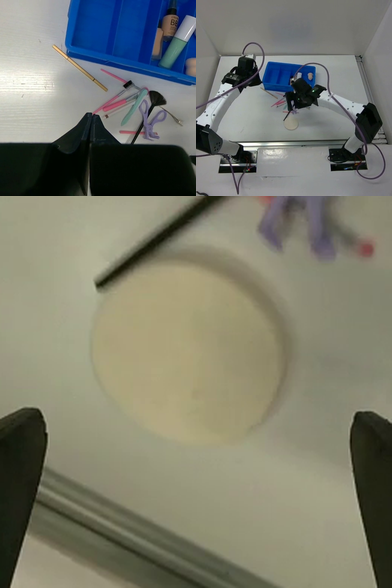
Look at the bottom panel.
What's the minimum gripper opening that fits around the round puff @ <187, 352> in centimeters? 8.7 cm
